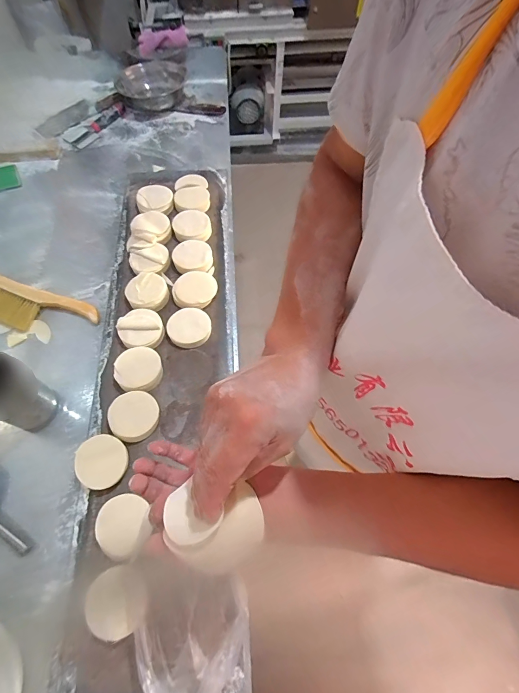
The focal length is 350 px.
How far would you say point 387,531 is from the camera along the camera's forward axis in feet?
1.07

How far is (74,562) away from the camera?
54.1 centimetres

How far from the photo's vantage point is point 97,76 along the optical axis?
3.827 ft

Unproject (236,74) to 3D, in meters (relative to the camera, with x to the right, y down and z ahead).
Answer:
(-0.159, -1.786, 2.296)

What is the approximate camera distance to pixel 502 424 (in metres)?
0.24

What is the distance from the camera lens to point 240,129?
234.4cm

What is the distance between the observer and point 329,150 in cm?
38.2

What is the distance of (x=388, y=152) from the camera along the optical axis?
0.26 metres

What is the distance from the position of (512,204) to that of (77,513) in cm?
67.6

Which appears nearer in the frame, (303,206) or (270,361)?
(270,361)

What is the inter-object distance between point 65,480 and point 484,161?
70.3 centimetres

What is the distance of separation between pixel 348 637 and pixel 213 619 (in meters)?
0.93

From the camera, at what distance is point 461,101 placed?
196 millimetres

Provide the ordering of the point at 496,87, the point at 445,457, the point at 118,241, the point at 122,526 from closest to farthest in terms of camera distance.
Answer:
1. the point at 496,87
2. the point at 445,457
3. the point at 122,526
4. the point at 118,241

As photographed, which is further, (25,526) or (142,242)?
(142,242)

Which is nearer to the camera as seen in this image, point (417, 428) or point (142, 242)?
point (417, 428)

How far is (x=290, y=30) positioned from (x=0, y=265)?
79.31 inches

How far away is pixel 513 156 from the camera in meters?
0.17

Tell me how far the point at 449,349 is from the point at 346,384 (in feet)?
0.44

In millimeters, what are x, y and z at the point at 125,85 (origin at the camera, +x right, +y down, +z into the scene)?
(-441, -852, 1113)

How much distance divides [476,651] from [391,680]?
0.31 m

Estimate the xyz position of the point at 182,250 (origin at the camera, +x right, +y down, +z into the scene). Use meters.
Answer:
(-0.180, -0.220, 0.800)

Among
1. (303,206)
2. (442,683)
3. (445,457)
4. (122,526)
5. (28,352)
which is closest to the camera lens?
(445,457)
